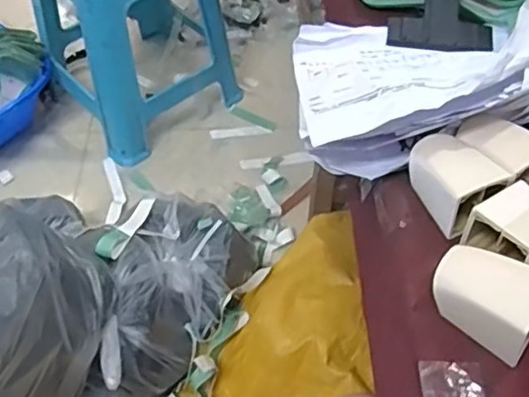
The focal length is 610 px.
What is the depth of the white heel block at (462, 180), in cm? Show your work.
Endpoints: (415, 143), (477, 204)
Actual size ≈ 7.6 cm
Size in pixels = √((477 - 415)² + (204 - 143)²) = 87 px
Depth = focal length × actual size / size in pixels = 610 × 7.6 / 87 = 53.3 cm
